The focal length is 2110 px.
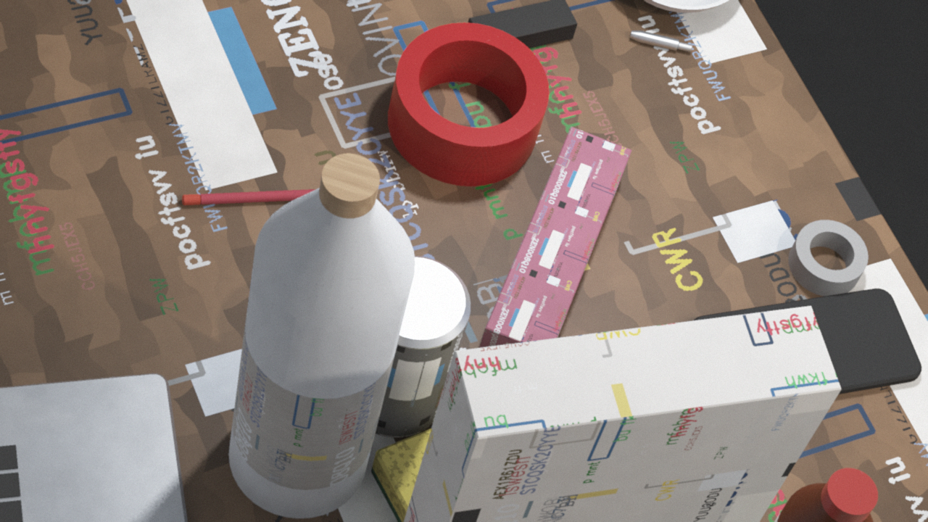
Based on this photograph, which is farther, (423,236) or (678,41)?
(678,41)

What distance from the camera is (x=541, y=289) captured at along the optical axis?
139.5 cm

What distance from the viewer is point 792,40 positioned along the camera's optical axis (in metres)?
2.48

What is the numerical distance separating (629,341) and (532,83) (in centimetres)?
43.1

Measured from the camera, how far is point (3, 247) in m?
1.39

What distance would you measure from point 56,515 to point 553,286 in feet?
1.17

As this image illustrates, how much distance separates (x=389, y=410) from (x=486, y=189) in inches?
8.57

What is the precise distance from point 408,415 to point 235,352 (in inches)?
5.04

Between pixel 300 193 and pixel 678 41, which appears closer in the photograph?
pixel 300 193

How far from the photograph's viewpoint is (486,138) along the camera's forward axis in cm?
144.0

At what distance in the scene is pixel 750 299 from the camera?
1.46 m

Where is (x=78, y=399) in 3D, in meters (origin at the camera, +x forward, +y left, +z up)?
(1.326, 0.242, -0.087)

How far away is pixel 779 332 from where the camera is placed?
109.3 cm

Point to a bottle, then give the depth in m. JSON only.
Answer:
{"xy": [319, 343], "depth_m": 1.138}

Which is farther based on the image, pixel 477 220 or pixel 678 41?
pixel 678 41

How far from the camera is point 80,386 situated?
1.33 m

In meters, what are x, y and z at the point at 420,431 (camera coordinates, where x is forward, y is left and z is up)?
(1.359, 0.028, -0.110)

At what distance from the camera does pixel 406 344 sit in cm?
125.9
